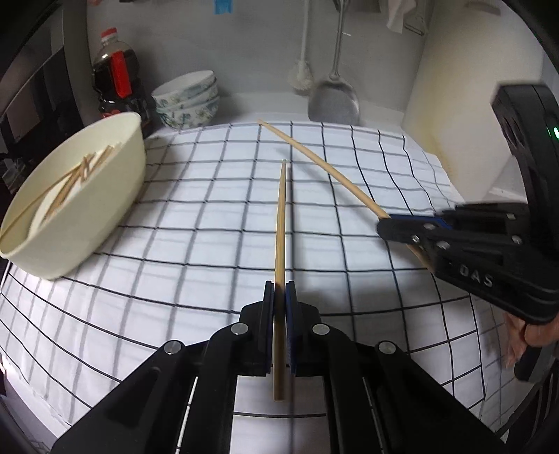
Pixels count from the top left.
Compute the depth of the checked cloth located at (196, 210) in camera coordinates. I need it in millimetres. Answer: Around 214 mm.
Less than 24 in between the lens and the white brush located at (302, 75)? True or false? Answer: true
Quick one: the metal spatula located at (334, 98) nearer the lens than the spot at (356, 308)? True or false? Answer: false
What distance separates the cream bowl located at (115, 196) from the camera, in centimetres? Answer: Close to 17.0 cm.
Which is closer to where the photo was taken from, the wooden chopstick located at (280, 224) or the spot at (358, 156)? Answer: Should be the wooden chopstick located at (280, 224).
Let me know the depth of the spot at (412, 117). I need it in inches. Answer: It's roughly 13.8 in from the lens.
